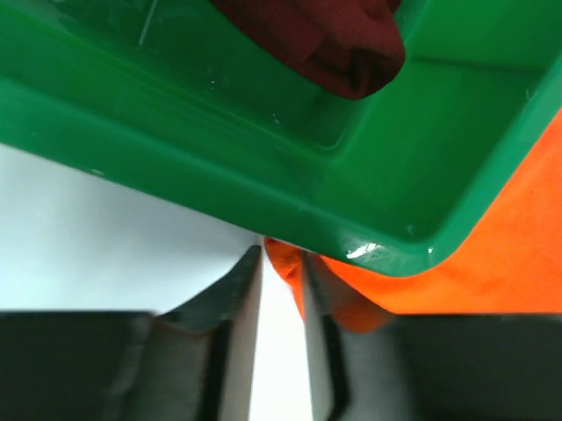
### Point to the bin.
<263, 167>

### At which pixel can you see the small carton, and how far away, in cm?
I don't see the small carton anywhere in the frame.

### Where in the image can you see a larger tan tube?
I can't find the larger tan tube in this picture.

